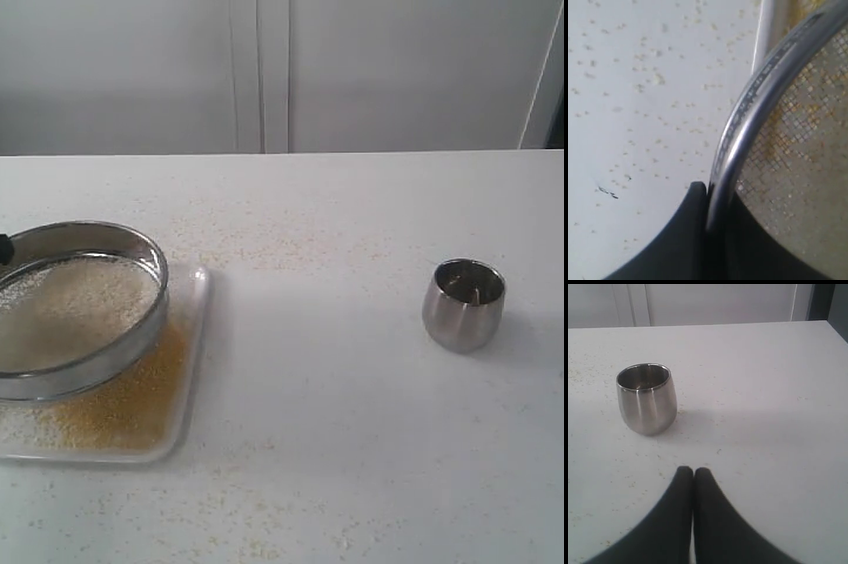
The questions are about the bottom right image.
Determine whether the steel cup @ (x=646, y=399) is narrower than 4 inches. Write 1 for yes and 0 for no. 1
